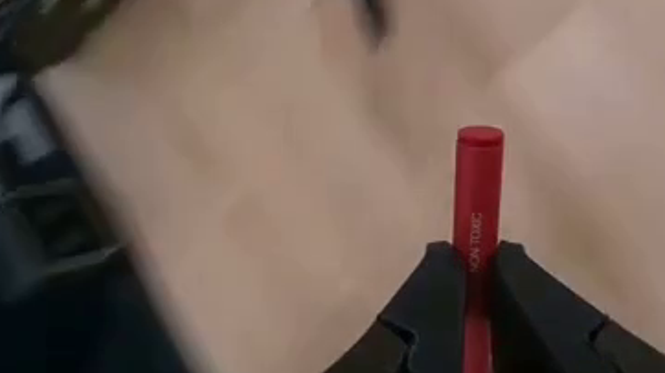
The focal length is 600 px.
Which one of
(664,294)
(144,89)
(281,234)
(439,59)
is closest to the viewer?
(664,294)

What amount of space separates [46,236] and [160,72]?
0.303 feet

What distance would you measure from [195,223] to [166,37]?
0.304ft

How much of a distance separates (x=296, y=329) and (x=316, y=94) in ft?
0.353

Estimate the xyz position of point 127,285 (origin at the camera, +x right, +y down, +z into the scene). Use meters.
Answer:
(-0.103, 0.051, 0.328)

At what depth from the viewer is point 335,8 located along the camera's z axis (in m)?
0.260

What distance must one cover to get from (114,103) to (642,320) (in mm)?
271

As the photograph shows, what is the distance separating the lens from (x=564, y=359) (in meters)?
0.063

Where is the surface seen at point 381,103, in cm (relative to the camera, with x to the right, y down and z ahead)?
(2.1, -3.5, 25.2)

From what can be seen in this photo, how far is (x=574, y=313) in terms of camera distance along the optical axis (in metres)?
0.073

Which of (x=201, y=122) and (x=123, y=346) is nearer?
(x=201, y=122)

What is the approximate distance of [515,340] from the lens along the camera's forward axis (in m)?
0.081

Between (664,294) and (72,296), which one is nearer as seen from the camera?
(664,294)

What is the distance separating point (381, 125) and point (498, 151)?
0.160 meters

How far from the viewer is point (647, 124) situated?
20.0 cm

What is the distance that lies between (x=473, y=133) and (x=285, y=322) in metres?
0.206

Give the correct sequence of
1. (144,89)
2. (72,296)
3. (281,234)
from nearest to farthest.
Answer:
(281,234)
(144,89)
(72,296)

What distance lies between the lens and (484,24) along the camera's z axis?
8.96 inches

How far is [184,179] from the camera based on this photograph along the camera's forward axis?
0.307m

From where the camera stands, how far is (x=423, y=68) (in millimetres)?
241

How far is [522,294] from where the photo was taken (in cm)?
8.1

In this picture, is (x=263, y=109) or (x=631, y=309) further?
(x=263, y=109)

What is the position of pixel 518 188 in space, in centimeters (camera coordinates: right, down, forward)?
(7.3, 0.1, 22.6)
